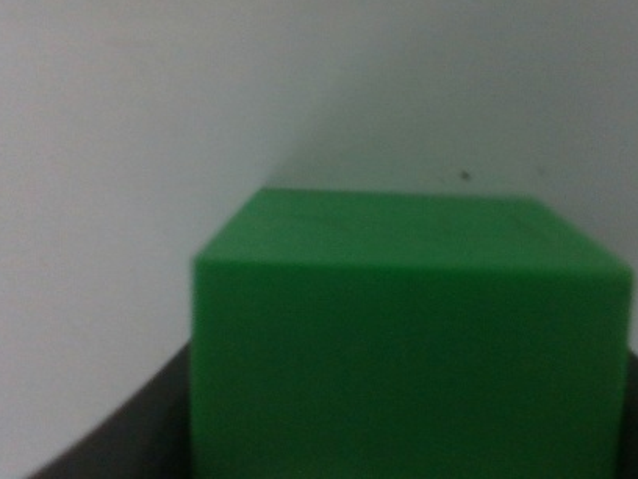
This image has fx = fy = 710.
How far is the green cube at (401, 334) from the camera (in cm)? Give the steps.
Physical size: about 5.6 cm
Opposite edges: (194, 334), (626, 334)
Size in pixels = 626 - 194 = 432 px
Distance from the camera = focal length * physical size / size in pixels = 710 * 5.6 / 432 = 9.2 cm
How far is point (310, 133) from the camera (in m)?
0.14
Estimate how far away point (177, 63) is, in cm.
13.3
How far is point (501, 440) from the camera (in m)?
0.09
